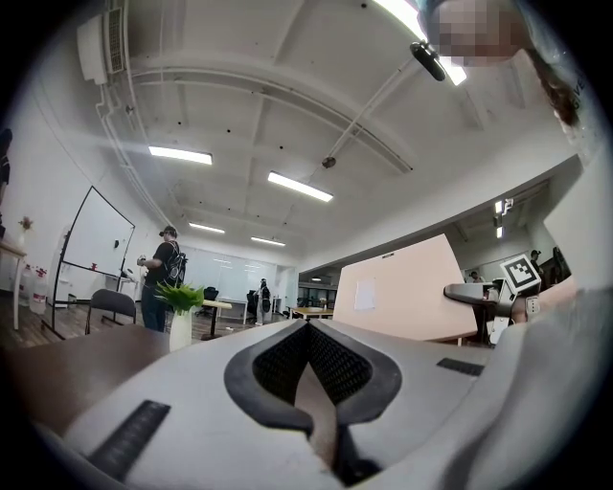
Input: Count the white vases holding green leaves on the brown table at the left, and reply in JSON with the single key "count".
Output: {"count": 1}
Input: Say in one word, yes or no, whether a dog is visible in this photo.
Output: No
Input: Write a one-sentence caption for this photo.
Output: A fisheye view past a gripper's dark jaws shows a white-walled room with tables, a whiteboard and a few people.
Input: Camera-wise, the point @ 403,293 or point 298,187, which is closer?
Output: Should be the point @ 403,293.
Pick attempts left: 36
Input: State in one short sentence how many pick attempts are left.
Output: There are 36 pick attempts left.
